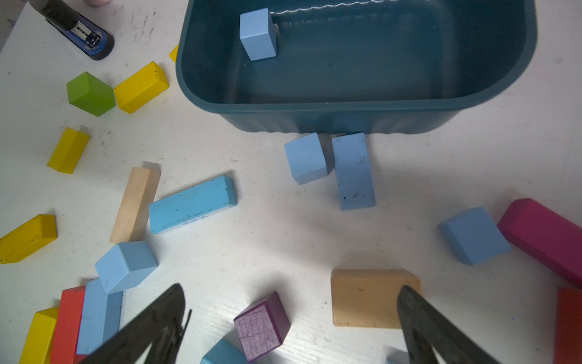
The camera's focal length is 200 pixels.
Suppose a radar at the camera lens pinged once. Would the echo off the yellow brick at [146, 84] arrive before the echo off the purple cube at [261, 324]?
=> no
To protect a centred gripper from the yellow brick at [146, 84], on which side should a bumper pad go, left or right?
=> left
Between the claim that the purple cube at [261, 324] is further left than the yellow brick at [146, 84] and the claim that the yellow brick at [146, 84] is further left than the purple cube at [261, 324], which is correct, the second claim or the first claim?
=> the second claim
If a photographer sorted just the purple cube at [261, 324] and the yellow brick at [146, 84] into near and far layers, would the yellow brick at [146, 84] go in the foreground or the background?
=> the background
